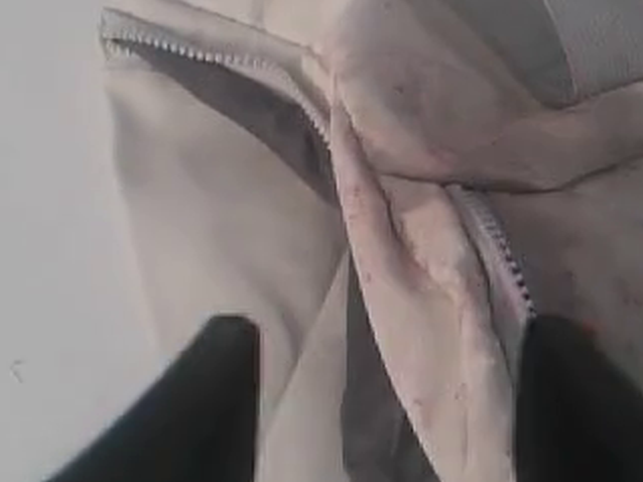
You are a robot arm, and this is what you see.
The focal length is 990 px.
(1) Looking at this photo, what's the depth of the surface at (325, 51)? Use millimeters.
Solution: 317 mm
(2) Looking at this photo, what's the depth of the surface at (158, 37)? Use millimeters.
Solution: 346 mm
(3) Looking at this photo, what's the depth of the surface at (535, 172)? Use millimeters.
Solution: 301 mm
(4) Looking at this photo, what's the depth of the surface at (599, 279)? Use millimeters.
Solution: 305 mm
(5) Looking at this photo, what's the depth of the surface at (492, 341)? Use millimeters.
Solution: 275 mm
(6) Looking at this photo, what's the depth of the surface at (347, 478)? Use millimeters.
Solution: 341 mm
